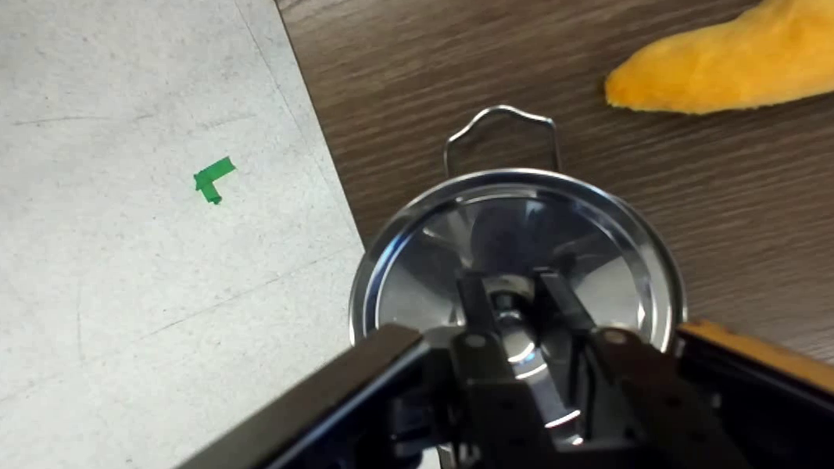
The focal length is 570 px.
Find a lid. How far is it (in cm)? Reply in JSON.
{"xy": [506, 220], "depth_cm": 18.1}
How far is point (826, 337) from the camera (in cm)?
21.2
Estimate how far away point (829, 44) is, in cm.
15.6
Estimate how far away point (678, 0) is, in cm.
18.2
